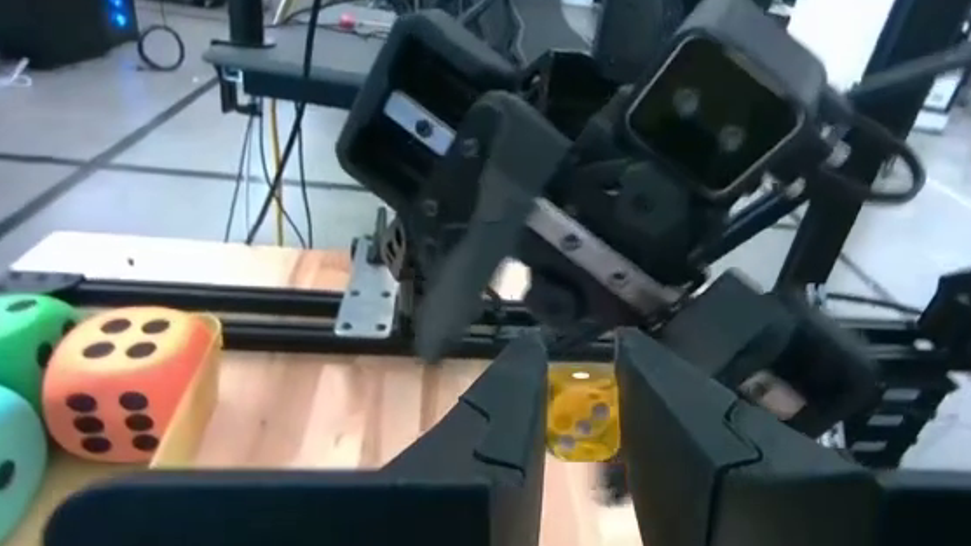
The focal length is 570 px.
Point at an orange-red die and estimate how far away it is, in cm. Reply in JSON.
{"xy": [129, 356], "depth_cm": 36.4}
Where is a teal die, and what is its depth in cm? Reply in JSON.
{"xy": [6, 426], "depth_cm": 32.8}
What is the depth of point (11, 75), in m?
3.350
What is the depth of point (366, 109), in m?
0.182
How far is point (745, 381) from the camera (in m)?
0.166
